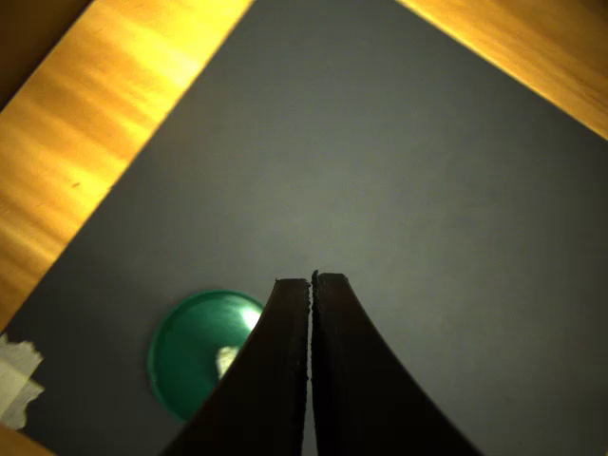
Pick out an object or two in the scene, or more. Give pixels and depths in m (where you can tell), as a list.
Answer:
- lid (196, 347): 0.306 m
- terminal (226, 360)

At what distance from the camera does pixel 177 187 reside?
31.3 cm

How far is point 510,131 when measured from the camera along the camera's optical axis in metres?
0.336

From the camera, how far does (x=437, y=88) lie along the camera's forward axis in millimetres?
335

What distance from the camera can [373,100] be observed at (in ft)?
1.083

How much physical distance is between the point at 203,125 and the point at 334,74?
8.0 cm

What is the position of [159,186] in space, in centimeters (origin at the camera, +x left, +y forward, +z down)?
(7.9, 31.3, -2.3)

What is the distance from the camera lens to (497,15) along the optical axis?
0.347m

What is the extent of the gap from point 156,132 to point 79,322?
109 mm

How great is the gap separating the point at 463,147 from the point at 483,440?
0.529 feet

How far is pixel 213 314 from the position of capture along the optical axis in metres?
0.308

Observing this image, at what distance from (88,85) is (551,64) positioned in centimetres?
26.9

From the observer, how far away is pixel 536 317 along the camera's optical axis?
0.324m

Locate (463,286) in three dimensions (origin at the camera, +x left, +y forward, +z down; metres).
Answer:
(-0.088, 0.321, 0.032)

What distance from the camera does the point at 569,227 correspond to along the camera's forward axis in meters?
0.333
